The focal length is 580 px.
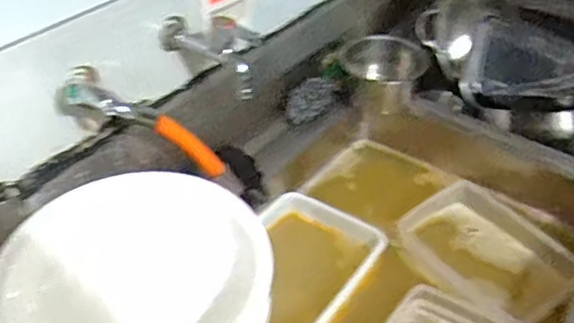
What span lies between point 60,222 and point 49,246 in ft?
0.087

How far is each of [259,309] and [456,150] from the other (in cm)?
77.9

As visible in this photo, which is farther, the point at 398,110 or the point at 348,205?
the point at 348,205

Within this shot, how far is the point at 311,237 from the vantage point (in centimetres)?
89.9

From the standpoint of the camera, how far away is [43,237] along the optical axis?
580 millimetres

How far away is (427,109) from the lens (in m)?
1.201

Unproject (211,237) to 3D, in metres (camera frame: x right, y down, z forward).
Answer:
(-0.076, 0.075, 0.578)

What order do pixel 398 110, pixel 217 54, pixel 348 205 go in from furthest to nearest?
pixel 348 205, pixel 398 110, pixel 217 54

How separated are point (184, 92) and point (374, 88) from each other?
0.367 metres

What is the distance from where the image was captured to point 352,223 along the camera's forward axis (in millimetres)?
872

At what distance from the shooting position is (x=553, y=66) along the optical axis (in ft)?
4.905

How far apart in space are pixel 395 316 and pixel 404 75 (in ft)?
1.415

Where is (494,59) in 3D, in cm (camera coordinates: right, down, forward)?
(60.8, -29.9, 172.0)

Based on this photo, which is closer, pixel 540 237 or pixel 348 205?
pixel 540 237

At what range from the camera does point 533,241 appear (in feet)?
2.812

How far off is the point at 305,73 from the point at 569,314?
52.0cm

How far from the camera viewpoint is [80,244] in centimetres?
58.8

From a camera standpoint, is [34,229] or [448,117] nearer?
[34,229]

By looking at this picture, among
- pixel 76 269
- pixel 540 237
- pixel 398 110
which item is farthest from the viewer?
pixel 398 110

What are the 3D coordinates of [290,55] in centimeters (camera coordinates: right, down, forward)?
(0.6, -17.0, 93.7)

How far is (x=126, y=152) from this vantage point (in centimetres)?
72.9

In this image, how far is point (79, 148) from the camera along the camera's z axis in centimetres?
68.4

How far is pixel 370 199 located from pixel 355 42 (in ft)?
0.973
